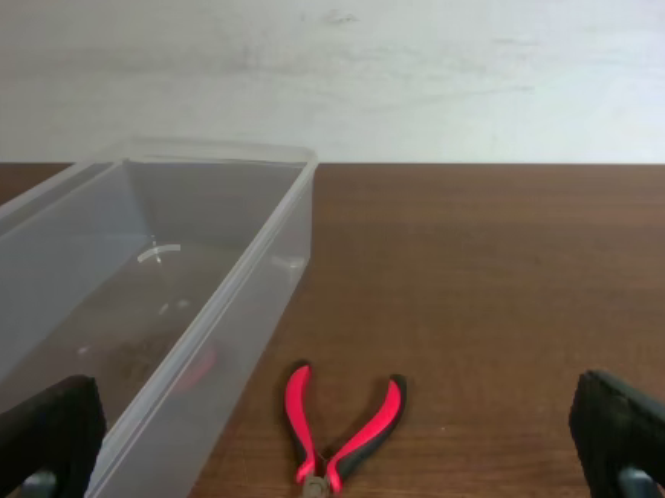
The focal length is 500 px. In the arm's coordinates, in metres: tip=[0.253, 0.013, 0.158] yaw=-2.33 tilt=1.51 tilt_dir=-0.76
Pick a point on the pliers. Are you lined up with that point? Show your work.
Pliers: pixel (311, 465)
Where the gripper would land if lowered straight down: below the picture
Gap right in the picture ~ -0.018 m
Gap up in the picture ~ 0.097 m
Picture right, in the arm's axes = (cos(yaw), sin(yaw)) = (cos(-2.33), sin(-2.33)) = (-0.688, -0.725)
Picture up, in the arm's axes = (-sin(yaw), cos(yaw)) = (0.725, -0.688)
Move = gap right * picture right + gap up * picture up = -0.018 * (-0.688, -0.725) + 0.097 * (0.725, -0.688) = (0.083, -0.054) m
New position = tip + move = (0.253, 0.013) + (0.083, -0.054) = (0.336, -0.041) m
Distance to move = sqrt(0.083**2 + (-0.054)**2) = 0.099 m
Lined up (within 0.02 m)? 0.099 >= 0.02, so no
